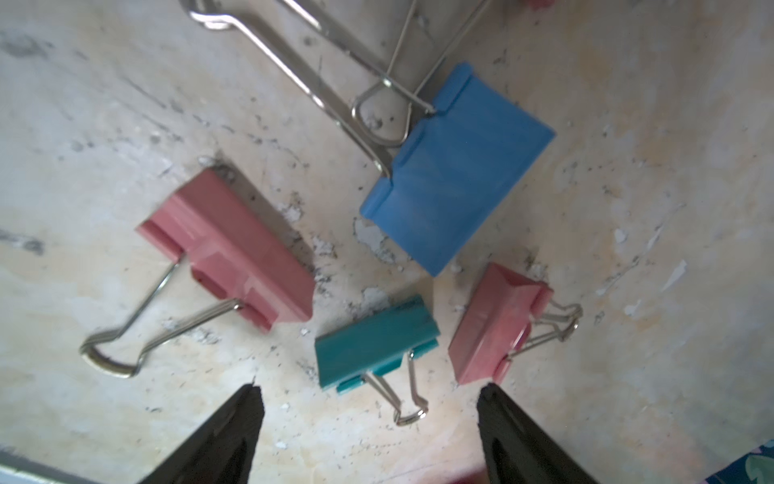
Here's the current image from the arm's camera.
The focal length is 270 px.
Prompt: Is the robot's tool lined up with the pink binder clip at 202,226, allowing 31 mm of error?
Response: No

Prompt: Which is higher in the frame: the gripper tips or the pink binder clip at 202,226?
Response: The pink binder clip at 202,226

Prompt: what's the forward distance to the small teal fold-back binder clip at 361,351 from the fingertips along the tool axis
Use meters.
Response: 0.015 m

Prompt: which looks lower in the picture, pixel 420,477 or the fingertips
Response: Pixel 420,477

